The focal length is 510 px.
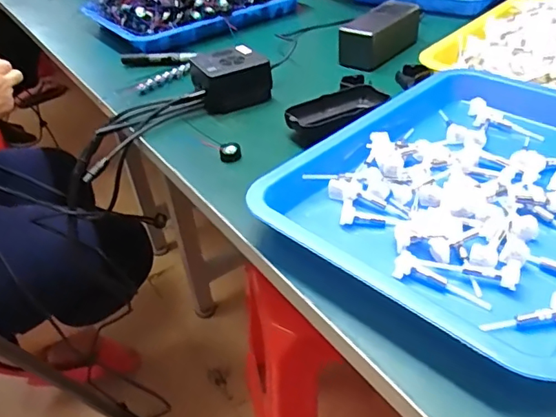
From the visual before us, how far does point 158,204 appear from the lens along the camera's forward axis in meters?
1.44

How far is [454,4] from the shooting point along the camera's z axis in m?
0.80

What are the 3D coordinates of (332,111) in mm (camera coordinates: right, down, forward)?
(58, -105, 548)

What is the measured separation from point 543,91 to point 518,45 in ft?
0.30

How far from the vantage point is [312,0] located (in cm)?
93.6

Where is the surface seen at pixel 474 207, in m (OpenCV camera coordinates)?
(0.152, -0.001, 0.395)

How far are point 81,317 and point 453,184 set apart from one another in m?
0.75

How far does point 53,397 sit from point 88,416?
10.2cm

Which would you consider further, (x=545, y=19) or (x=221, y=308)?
(x=221, y=308)

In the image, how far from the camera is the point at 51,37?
44.14 inches

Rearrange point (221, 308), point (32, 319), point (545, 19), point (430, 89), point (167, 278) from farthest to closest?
point (167, 278), point (221, 308), point (32, 319), point (545, 19), point (430, 89)

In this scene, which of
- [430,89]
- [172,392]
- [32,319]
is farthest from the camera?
[172,392]

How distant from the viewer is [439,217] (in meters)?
0.39

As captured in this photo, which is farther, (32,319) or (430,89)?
(32,319)

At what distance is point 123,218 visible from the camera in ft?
2.84

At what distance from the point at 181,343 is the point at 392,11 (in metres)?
0.94

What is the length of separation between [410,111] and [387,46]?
0.567 feet

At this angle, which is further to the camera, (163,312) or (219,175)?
(163,312)

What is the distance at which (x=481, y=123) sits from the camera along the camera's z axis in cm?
50.9

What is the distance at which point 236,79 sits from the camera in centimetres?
57.6

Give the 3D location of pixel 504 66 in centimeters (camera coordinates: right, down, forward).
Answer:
(25.7, -16.2, 58.1)

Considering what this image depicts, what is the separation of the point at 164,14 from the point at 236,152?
37.4cm

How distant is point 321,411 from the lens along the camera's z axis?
40.77 inches
